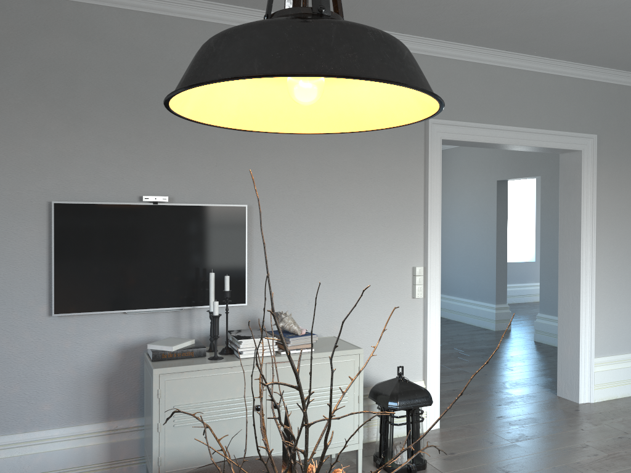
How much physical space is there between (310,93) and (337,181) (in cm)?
260

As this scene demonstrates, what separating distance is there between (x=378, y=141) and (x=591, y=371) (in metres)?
2.66

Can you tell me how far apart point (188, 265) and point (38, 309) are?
808 mm

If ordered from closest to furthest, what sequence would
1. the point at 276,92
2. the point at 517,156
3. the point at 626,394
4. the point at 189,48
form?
the point at 276,92 → the point at 189,48 → the point at 626,394 → the point at 517,156

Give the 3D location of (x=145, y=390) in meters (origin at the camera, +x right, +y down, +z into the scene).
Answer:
(-0.92, 0.85, 2.94)

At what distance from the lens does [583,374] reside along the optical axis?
4.48m

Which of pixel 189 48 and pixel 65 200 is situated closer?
pixel 65 200

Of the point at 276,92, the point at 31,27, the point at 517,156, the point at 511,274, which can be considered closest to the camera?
the point at 276,92

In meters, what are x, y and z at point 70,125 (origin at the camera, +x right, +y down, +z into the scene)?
(-1.32, -0.58, 2.94)

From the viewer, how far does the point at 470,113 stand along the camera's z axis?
400 centimetres

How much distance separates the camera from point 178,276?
3.14 metres

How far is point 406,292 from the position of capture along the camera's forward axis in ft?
12.5

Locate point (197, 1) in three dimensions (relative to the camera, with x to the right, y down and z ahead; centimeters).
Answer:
(-67, -132, 312)

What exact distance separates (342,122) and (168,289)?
85.5 inches

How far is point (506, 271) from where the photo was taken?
25.1 ft

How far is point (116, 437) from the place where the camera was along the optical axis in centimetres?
303

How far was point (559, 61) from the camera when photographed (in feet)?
13.9

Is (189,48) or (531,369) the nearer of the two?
(189,48)

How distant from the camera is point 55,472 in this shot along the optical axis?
290 centimetres

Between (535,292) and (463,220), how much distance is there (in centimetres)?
322

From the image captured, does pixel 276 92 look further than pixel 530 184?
No

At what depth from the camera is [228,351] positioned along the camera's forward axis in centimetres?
294

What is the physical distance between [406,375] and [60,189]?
2508 mm
